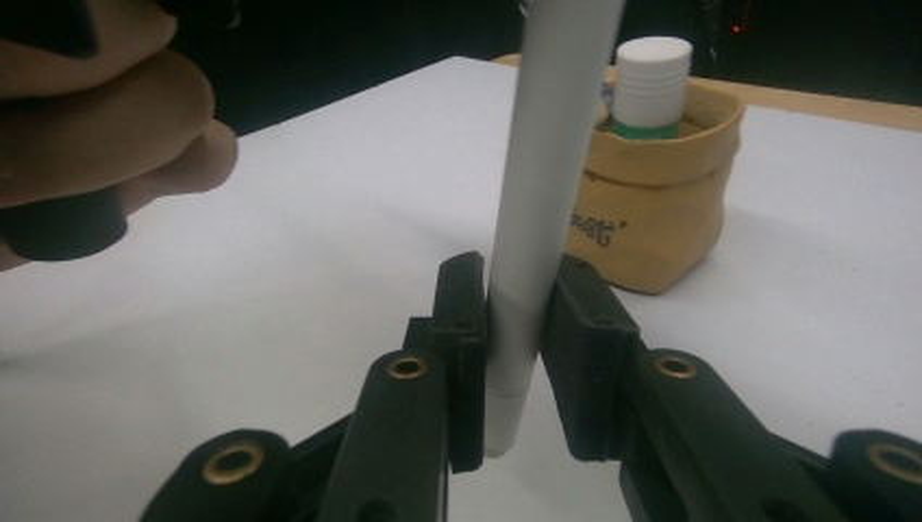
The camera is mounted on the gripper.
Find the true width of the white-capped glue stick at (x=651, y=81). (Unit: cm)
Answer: 2.4 cm
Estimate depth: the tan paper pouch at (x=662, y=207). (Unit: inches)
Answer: 7.5 in
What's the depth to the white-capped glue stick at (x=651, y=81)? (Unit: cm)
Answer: 16.8 cm
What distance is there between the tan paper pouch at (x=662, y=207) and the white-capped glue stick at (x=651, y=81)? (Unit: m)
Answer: 0.050 m
